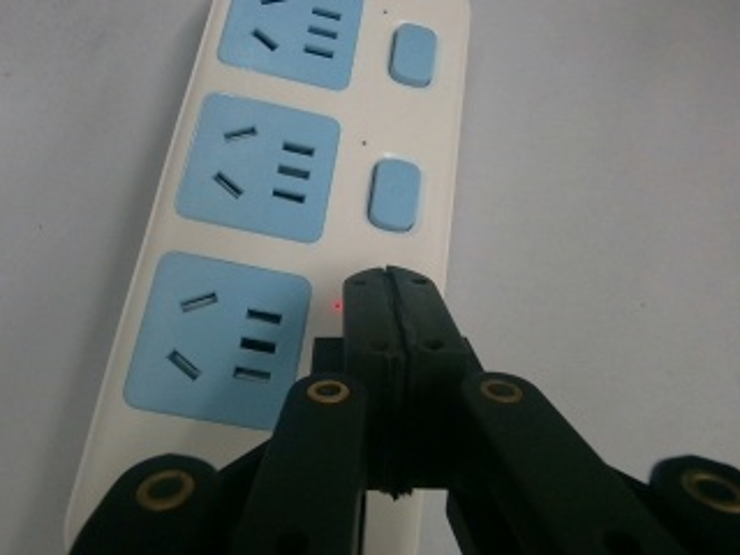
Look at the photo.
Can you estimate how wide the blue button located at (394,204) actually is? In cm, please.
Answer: It measures about 1.1cm.
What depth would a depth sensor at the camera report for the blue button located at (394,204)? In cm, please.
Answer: 12.2cm from the camera.
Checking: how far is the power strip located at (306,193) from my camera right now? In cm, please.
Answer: Looks like 12.1cm.
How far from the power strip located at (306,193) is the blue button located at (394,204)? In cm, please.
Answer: Just about 2.1cm.
